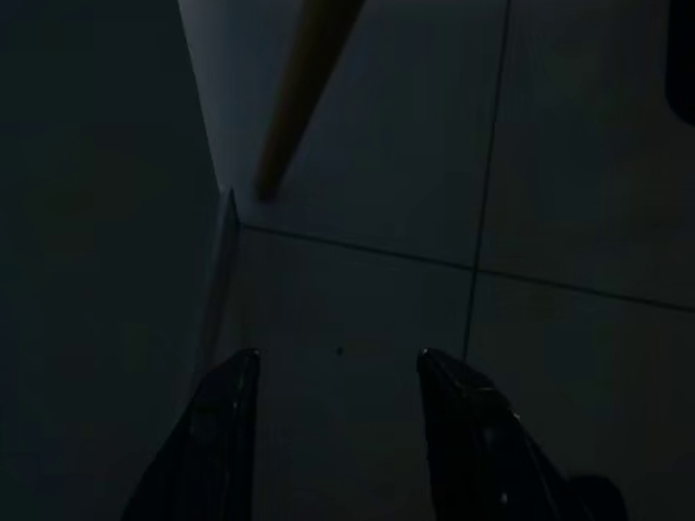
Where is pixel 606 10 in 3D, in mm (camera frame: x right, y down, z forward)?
(339, -328, 871)

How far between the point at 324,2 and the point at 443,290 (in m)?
0.364

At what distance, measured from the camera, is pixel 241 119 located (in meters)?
0.747

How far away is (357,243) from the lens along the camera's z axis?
721mm

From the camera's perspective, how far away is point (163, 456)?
7.9 cm

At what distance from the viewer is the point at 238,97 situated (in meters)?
0.755

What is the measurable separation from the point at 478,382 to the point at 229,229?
600 millimetres

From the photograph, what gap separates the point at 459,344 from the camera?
2.299 feet

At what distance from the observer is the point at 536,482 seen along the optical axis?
0.251 ft

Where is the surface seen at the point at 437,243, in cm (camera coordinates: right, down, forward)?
(10.2, -1.8, 73.2)

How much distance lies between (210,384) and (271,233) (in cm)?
61.9

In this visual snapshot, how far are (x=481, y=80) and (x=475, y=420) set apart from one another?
0.774 meters

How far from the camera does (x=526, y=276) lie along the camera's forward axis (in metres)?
0.735

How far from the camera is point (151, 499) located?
0.071m

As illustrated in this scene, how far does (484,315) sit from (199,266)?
0.325m

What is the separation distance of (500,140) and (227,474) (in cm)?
75.4

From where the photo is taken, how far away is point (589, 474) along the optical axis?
2.215 feet

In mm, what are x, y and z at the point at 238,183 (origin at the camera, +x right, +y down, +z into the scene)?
(-126, -88, 723)
